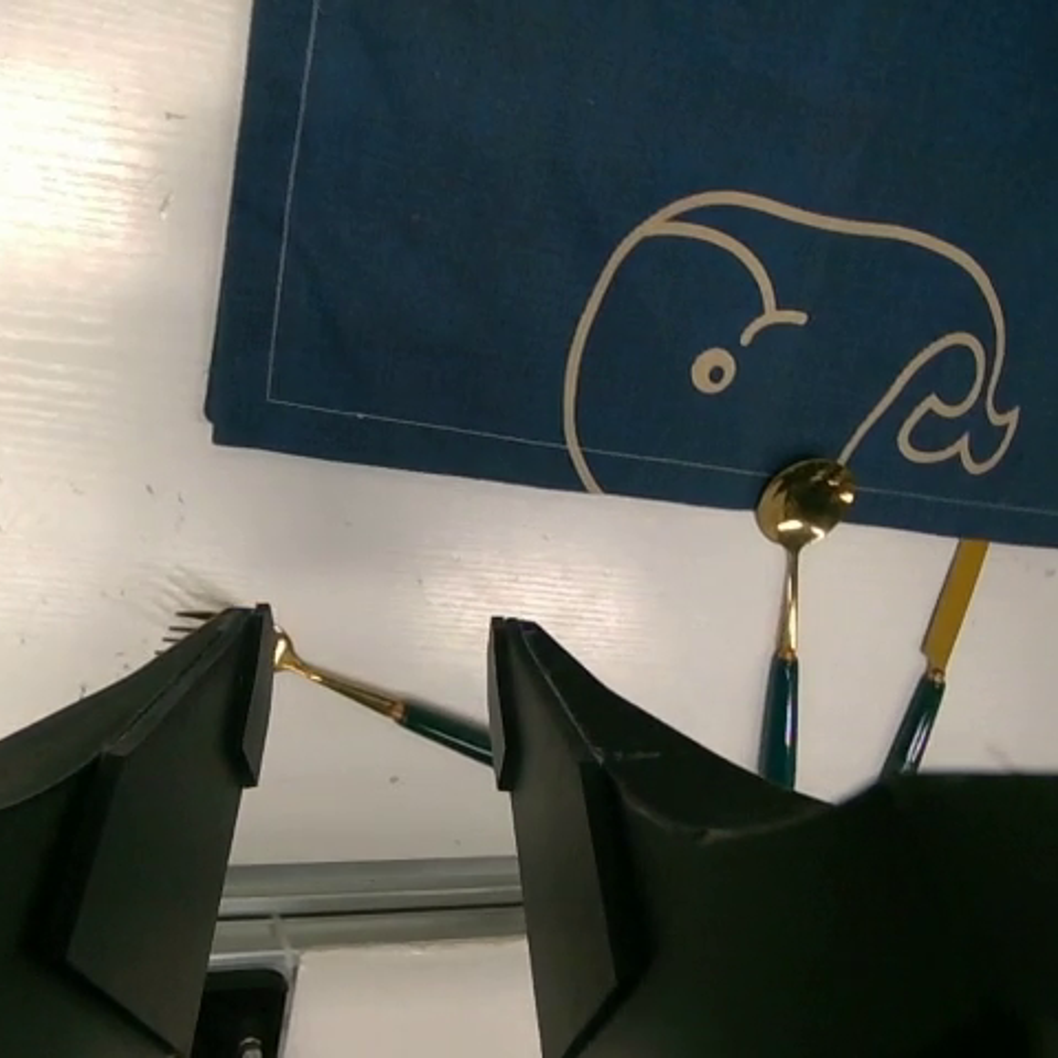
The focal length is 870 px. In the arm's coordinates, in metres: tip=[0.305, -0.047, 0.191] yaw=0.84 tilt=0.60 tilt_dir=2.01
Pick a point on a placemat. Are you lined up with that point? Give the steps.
Placemat: at (646, 247)
Going straight down, the gripper lands at: (269, 425)
Gap right in the image ~ 0.143 m
Gap up in the image ~ 0.061 m
Image right, in the arm's axes = (cos(yaw), sin(yaw)) = (cos(0.84), sin(0.84)) = (0.667, 0.745)
Image up, in the arm's axes = (-sin(yaw), cos(yaw)) = (-0.745, 0.667)
Move = gap right * image right + gap up * image up = 0.143 * (0.667, 0.745) + 0.061 * (-0.745, 0.667) = (0.050, 0.147) m
Target = tip + move = (0.305, -0.047) + (0.050, 0.147) = (0.355, 0.100) m
Distance to move = sqrt(0.050**2 + 0.147**2) = 0.155 m
Lined up (within 0.02 m)? 0.155 >= 0.02, so no
